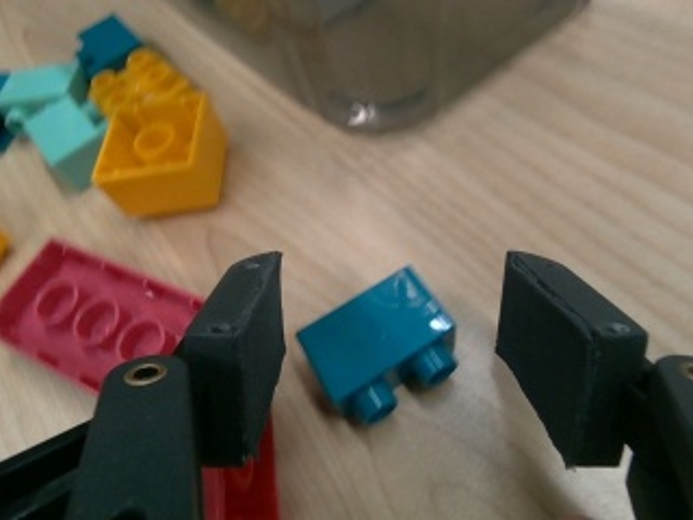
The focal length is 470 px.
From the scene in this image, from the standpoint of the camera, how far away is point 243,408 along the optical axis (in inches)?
2.76

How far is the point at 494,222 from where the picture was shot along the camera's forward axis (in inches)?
5.17

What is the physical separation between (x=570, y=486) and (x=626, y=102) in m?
0.12

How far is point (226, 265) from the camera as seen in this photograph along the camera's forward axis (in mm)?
141

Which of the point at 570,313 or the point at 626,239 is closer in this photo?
the point at 570,313

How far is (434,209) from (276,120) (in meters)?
0.07

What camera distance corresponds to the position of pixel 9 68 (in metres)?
0.23

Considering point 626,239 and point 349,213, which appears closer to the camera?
point 626,239

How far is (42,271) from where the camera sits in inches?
5.44

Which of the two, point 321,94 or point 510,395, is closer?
point 510,395

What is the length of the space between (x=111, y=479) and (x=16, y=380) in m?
0.11

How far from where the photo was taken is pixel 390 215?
0.14 meters

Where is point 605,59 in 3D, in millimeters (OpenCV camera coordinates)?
(87, -68, 156)

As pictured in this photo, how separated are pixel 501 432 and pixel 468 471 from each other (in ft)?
0.04

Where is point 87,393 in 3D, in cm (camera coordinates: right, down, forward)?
(-7.0, 3.6, 12.8)

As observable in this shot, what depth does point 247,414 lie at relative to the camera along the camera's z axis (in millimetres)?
71

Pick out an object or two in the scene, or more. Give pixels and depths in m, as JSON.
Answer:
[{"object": "dark teal brick", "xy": [380, 345], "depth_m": 0.106}, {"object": "red flat plate", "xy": [81, 310], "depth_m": 0.125}]

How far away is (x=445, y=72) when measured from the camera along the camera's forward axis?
0.468ft
